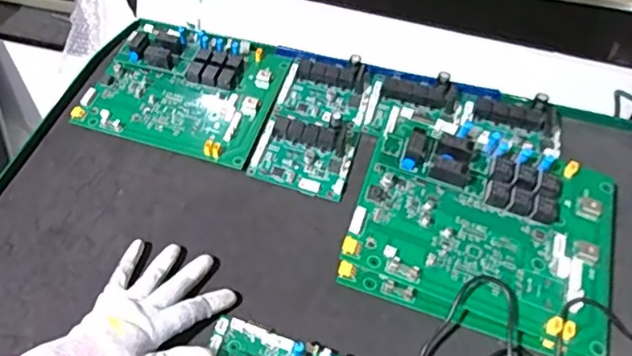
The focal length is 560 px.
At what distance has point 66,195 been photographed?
0.527m

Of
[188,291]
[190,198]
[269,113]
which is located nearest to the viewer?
[188,291]

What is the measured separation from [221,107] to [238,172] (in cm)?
8.5

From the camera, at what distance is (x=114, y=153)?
0.564 m

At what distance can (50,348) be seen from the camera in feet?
1.245

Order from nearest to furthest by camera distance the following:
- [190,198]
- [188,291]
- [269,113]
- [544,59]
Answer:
[188,291]
[190,198]
[269,113]
[544,59]

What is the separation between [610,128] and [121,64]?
0.518m

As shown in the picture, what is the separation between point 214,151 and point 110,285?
0.174m

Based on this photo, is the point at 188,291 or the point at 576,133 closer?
the point at 188,291

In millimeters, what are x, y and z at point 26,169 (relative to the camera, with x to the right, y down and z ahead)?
(-298, -8, 539)

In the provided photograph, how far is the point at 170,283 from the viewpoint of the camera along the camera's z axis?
470 mm

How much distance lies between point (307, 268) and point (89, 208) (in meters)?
0.215

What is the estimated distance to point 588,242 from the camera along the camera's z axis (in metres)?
0.523

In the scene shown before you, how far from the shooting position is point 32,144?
0.560 m

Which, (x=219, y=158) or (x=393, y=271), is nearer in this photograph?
(x=393, y=271)

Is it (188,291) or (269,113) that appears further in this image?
(269,113)

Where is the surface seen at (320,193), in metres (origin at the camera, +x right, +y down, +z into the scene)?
(0.001, 0.014, 0.557)

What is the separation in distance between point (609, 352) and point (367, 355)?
0.591 ft

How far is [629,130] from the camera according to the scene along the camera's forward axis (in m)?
0.622

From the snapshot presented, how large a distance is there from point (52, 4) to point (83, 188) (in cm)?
106.4

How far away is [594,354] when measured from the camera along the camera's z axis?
1.578ft

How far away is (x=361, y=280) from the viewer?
19.93 inches

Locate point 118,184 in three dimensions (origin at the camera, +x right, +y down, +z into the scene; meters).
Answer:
(-0.198, 0.007, 0.542)
